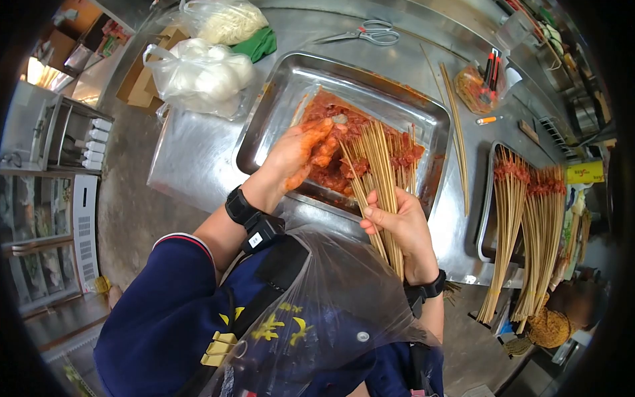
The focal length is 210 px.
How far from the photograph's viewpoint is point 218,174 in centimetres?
39.9

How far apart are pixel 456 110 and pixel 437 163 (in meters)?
0.18

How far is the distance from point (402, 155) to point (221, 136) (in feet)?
1.21

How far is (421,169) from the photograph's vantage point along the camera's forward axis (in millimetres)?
379

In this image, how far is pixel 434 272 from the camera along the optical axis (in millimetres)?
251

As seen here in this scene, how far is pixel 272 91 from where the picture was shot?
36.5cm

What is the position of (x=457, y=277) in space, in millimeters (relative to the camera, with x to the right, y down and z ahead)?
(331, 187, 376)

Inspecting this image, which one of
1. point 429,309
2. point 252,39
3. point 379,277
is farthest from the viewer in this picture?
point 252,39

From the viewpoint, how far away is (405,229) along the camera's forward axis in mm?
247

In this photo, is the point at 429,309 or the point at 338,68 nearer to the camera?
the point at 429,309

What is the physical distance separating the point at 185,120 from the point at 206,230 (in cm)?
32.1

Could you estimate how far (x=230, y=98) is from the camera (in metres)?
0.32

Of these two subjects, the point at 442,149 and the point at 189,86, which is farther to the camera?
the point at 442,149

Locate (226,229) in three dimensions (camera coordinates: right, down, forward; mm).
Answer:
(-127, 44, 265)

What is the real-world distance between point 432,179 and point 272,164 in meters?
0.31

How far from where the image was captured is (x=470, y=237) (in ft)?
1.26

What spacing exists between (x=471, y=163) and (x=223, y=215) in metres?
0.52

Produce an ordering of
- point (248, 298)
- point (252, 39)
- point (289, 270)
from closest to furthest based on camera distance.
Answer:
point (248, 298) → point (289, 270) → point (252, 39)

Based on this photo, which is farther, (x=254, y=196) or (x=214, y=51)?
(x=214, y=51)

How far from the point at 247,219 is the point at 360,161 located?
0.18 metres

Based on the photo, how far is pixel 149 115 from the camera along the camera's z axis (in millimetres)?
1103

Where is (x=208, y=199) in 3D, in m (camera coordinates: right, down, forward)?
(-0.236, 0.004, 0.401)

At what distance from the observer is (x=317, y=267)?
20.4 cm
